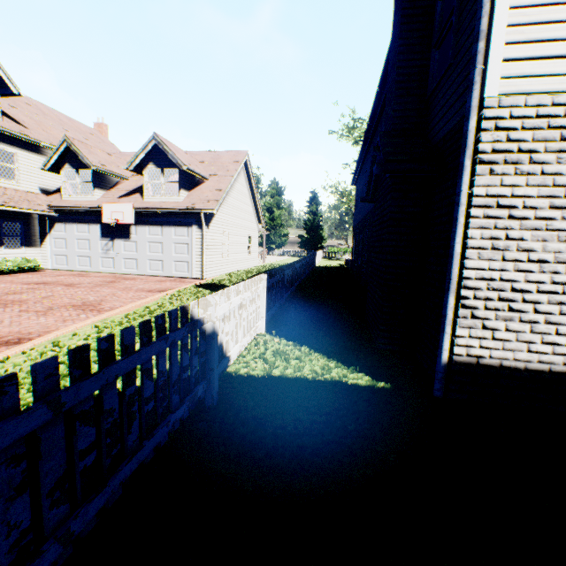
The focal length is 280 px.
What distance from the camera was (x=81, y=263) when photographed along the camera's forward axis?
1579cm

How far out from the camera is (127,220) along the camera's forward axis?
14414mm

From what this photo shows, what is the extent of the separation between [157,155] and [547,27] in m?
15.2

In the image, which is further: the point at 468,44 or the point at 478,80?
the point at 468,44

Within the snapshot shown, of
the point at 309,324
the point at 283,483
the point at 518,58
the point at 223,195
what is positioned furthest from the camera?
the point at 223,195

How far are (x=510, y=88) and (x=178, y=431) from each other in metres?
5.11

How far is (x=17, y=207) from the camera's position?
13617mm

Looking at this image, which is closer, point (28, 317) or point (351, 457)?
point (351, 457)

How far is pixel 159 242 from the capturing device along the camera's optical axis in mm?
14836

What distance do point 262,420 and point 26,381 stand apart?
3771mm

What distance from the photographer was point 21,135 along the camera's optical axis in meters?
14.4

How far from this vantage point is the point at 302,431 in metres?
3.02

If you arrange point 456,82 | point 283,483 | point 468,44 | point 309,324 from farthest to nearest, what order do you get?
point 309,324 → point 456,82 → point 468,44 → point 283,483

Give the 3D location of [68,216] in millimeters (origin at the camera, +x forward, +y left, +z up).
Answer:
(15516, 11758, 3661)

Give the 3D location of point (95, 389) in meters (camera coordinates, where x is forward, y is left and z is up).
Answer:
(1.75, 1.16, -0.66)

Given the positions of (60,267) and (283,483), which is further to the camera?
(60,267)

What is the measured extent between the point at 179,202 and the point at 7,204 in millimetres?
7741

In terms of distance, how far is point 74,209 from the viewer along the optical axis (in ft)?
48.9

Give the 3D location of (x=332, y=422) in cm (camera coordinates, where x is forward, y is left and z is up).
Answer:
(314, -55, -155)

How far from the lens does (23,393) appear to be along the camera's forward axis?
4.02 m

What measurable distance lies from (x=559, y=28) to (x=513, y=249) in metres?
2.25

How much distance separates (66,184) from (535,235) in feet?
66.2

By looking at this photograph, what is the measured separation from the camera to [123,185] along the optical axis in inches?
645
